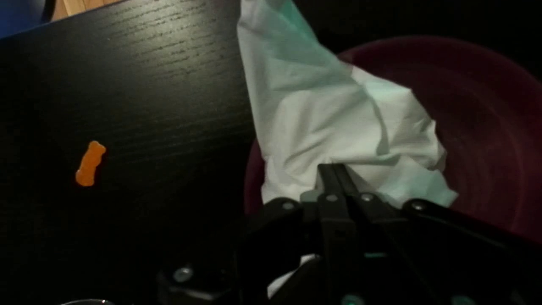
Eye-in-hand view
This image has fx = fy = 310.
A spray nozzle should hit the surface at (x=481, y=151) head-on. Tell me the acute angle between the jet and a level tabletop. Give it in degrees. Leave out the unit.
89
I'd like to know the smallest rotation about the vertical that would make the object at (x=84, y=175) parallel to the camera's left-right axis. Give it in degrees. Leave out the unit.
65
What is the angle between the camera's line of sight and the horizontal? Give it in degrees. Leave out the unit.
78
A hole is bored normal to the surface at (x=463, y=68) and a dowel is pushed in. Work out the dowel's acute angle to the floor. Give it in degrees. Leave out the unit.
38
